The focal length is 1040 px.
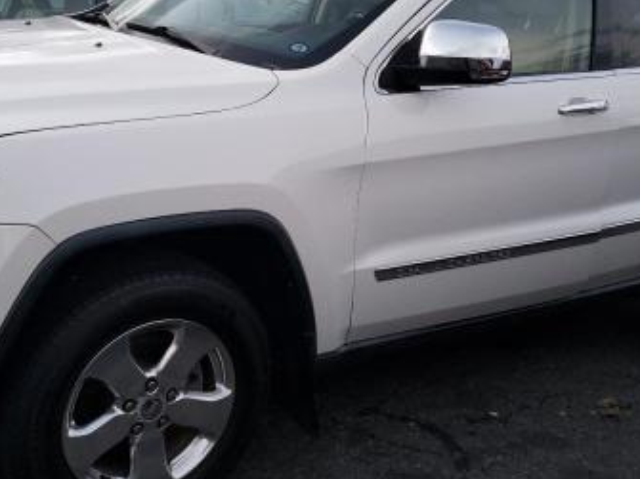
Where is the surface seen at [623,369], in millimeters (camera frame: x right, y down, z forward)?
(1325, 567, 4650)

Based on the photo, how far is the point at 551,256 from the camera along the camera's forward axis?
381 cm

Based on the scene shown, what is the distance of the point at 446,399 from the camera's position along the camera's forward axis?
4.11 meters

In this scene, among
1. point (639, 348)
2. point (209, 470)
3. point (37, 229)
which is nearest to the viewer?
point (37, 229)

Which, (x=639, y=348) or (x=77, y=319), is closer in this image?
(x=77, y=319)

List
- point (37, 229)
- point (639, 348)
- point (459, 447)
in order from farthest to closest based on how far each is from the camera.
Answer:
point (639, 348)
point (459, 447)
point (37, 229)

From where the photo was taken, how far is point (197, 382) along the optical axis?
3026 mm

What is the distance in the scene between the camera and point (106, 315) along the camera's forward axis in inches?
105

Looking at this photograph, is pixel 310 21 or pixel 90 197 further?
pixel 310 21

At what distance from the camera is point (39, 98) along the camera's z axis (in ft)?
8.75

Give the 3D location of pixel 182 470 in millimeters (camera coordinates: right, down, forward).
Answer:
(-399, 668, 3016)

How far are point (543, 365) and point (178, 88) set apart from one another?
93.9 inches

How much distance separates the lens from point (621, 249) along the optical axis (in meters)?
4.13

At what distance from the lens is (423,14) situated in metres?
3.32

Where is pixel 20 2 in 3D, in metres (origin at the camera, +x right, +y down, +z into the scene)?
(-1.77, -1.40, 6.02)

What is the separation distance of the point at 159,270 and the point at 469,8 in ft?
4.76

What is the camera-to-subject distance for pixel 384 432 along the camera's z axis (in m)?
3.79

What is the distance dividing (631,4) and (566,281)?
3.67ft

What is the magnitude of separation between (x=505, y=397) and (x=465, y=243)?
955mm

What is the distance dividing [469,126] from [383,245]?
1.62ft

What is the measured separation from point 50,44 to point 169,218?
909 mm

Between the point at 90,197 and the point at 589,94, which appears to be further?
the point at 589,94

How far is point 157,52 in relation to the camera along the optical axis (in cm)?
322
